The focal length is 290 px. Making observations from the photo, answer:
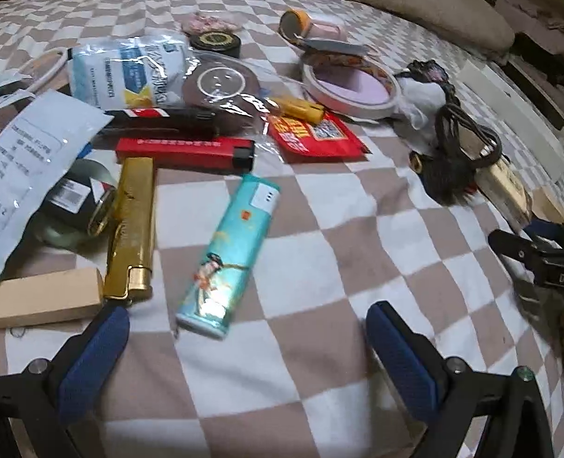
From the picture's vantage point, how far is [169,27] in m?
0.242

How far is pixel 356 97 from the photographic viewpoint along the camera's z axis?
22.0 cm

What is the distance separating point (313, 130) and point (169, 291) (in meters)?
0.138

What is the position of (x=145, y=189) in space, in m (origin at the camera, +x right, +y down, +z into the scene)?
(-0.066, -0.019, 0.127)

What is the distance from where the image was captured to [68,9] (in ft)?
0.780

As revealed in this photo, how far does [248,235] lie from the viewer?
12.7 centimetres

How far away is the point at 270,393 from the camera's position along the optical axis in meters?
0.097

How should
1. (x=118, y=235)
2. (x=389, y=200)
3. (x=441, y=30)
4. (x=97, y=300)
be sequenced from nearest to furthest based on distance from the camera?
(x=97, y=300)
(x=118, y=235)
(x=389, y=200)
(x=441, y=30)

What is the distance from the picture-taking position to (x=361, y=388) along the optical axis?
0.345 ft

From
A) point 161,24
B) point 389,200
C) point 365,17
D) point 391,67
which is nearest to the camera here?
point 389,200

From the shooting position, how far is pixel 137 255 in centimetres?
10.9

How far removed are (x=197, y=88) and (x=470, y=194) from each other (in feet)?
0.766

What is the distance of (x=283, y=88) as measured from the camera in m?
0.219

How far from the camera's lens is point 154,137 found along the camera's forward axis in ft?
0.476

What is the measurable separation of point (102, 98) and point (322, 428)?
0.216 meters

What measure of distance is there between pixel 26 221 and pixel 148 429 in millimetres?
95

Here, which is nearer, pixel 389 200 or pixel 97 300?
pixel 97 300

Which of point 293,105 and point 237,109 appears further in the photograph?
point 293,105

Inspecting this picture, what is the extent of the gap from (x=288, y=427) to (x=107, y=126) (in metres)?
0.179

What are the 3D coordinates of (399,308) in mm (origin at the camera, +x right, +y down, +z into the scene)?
(60, 40, 132)

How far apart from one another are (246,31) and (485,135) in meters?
0.266

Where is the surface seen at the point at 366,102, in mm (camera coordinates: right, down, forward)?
(69, -99, 205)

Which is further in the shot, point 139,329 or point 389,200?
point 389,200
